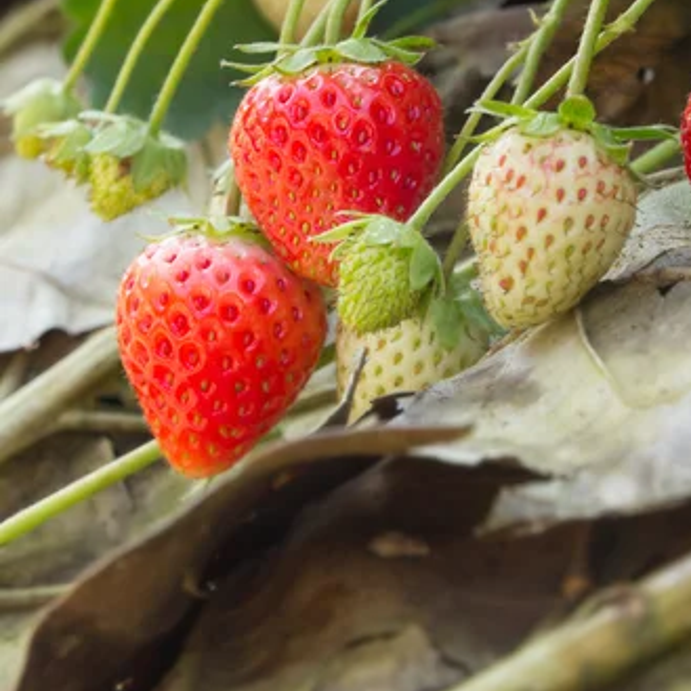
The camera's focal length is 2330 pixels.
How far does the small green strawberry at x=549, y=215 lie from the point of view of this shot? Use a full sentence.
In camera coordinates, the small green strawberry at x=549, y=215 has a depth of 33.7 centimeters.

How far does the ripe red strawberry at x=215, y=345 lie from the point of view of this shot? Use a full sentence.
In camera coordinates, the ripe red strawberry at x=215, y=345 has a depth of 35.6 centimeters.

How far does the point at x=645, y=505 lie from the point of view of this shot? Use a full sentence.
In camera coordinates, the point at x=645, y=505 has a depth of 29.9 centimeters.

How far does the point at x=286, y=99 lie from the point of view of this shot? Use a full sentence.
In camera coordinates, the point at x=286, y=99 has a depth of 36.2 centimeters.

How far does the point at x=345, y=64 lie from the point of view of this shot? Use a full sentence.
In camera coordinates, the point at x=345, y=64 has a depth of 36.5 centimeters.

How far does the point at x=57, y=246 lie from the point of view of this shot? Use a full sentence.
In camera coordinates, the point at x=57, y=246 has a depth of 47.6 centimeters.

